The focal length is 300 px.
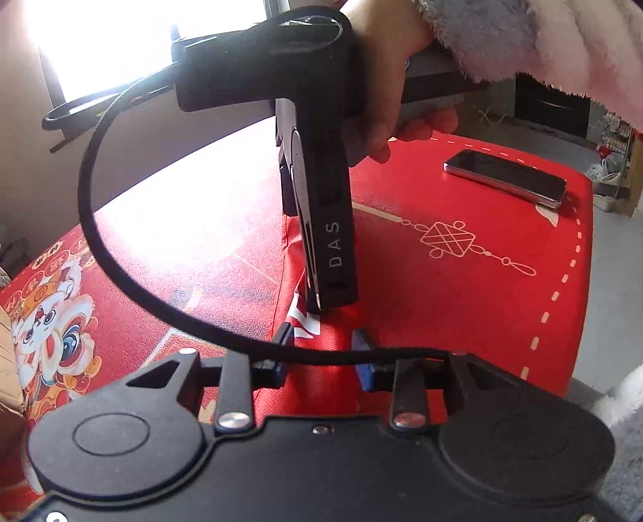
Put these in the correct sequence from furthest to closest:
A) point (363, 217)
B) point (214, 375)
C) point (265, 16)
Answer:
point (265, 16) → point (363, 217) → point (214, 375)

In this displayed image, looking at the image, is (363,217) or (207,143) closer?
(363,217)

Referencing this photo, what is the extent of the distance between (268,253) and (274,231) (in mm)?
35

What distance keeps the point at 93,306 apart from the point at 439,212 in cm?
39.1

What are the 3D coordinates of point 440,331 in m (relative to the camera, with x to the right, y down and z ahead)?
(0.077, 0.045, 0.181)

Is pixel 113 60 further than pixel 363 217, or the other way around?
pixel 113 60

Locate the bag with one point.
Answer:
(321, 341)

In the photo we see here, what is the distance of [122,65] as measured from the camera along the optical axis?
0.985 meters

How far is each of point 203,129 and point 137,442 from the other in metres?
1.602

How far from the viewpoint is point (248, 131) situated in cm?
65.6

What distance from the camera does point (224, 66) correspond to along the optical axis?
0.083 meters

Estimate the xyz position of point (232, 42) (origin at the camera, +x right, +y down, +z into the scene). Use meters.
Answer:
(-0.030, -0.074, 0.078)

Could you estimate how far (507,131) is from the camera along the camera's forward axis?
219.8 centimetres

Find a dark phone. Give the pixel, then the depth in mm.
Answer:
(506, 178), 287 mm

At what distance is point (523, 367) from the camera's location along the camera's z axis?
14.6 cm

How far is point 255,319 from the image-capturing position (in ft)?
0.718

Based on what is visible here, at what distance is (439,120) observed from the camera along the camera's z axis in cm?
15.2

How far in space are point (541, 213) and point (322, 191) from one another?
0.861 feet

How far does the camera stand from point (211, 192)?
420 mm

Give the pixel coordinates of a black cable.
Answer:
[93,224]
